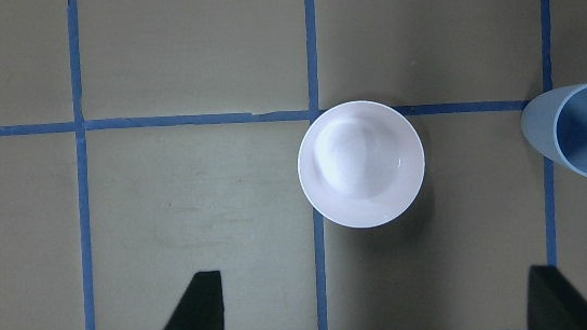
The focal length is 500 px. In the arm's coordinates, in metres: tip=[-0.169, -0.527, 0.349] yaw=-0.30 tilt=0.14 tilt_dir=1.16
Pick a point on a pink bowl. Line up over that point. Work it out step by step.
Pink bowl: at (360, 162)
Going straight down, the gripper lands at: (343, 164)
Error right in the image ≈ 0.017 m
Error up in the image ≈ 0.002 m
Image right, in the arm's axes = (cos(yaw), sin(yaw)) = (cos(-0.30), sin(-0.30)) = (0.955, -0.296)
Image up, in the arm's axes = (-sin(yaw), cos(yaw)) = (0.296, 0.955)
Move = error right × image right + error up × image up = 0.017 × (0.955, -0.296) + 0.002 × (0.296, 0.955) = (0.017, -0.003) m
Goal = tip + move = (-0.169, -0.527) + (0.017, -0.003) = (-0.152, -0.530) m
Distance to move = √(0.017² + (-0.003)²) = 0.017 m
Lined up to begin with (within 0.02 m)? 0.017 < 0.02, so yes
